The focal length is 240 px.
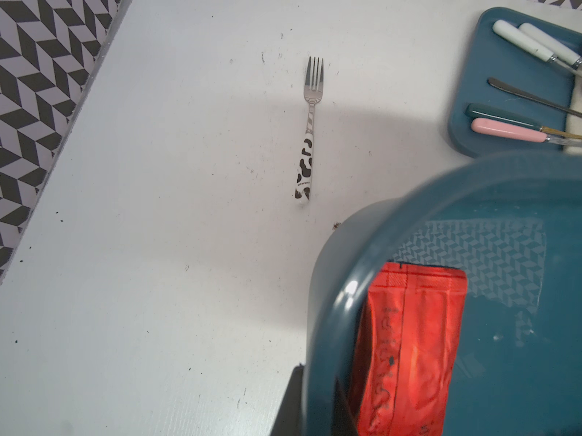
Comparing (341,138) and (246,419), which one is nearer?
(246,419)

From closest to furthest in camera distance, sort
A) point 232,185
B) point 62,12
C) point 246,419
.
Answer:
point 246,419 < point 232,185 < point 62,12

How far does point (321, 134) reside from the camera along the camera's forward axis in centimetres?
31.8

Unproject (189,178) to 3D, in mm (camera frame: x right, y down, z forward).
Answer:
(-123, -44, 305)

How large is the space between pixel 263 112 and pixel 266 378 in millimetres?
296

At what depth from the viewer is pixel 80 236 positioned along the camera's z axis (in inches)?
11.44

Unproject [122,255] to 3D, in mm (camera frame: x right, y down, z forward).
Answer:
(-191, 41, 281)

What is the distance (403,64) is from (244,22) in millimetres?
239

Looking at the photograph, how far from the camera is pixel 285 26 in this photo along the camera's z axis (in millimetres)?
373

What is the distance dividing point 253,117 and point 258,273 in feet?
0.624

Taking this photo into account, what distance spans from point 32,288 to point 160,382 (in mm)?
178

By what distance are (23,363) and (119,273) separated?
0.391 feet

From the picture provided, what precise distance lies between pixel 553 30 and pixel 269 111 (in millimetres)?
432

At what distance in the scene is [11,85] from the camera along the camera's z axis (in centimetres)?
29.2

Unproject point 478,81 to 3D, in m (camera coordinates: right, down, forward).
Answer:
(0.259, -0.176, 0.337)

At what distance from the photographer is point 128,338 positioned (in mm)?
255

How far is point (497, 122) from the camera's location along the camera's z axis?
0.308 metres

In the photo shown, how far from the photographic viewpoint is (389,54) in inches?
14.03

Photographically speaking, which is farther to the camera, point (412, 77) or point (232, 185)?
point (412, 77)

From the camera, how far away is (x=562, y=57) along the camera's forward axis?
334 millimetres

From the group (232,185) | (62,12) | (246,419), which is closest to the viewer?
(246,419)

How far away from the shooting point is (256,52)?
14.15 inches

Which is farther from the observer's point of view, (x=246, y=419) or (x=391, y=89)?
(x=391, y=89)
